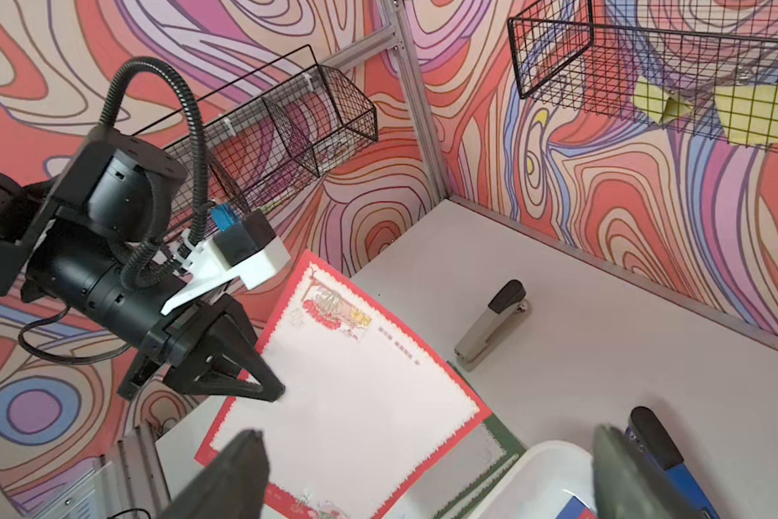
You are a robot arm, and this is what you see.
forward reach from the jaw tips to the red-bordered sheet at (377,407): 20 centimetres
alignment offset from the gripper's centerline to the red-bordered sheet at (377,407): left by 5 centimetres and down by 23 centimetres
